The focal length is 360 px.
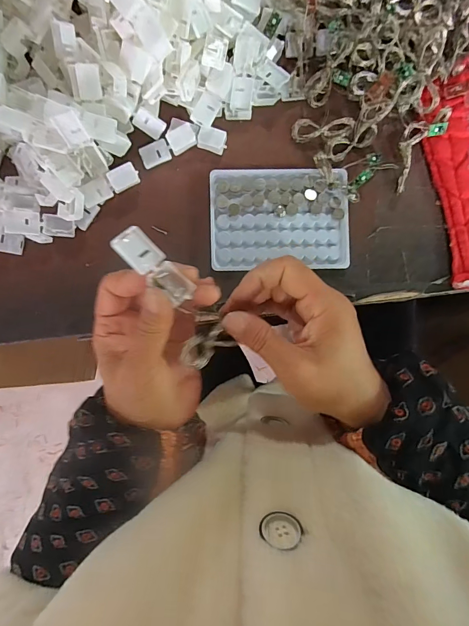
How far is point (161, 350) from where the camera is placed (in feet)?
0.765

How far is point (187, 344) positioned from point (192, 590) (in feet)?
0.439

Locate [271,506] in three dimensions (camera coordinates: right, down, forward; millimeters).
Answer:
(23, 120, 220)

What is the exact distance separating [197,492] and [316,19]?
409 mm

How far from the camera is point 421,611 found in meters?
0.155

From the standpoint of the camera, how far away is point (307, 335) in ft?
0.773

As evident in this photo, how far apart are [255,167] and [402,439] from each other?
26.4 cm

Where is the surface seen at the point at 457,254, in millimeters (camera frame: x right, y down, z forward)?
(214, -56, 342)

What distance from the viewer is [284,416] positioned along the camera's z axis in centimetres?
30.9

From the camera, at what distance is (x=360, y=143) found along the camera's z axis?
343 millimetres

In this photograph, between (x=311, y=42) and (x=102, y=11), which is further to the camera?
(x=311, y=42)

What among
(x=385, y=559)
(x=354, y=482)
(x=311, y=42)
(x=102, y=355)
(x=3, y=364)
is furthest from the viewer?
(x=3, y=364)

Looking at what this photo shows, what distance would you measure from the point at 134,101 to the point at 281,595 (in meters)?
0.370

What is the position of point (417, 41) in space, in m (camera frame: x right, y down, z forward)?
(0.167, -0.247, 0.324)

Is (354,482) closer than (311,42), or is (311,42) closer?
(354,482)

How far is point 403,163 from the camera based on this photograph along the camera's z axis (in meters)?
0.341

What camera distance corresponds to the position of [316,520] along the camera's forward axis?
206 mm

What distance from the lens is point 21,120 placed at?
293 mm

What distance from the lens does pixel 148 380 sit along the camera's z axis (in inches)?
9.05

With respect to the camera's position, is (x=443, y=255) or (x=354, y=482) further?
(x=443, y=255)

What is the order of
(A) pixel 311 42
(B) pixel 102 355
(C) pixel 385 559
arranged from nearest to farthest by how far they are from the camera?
1. (C) pixel 385 559
2. (B) pixel 102 355
3. (A) pixel 311 42

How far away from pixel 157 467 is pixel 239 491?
0.058 meters

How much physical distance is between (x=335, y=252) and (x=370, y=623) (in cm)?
27.1
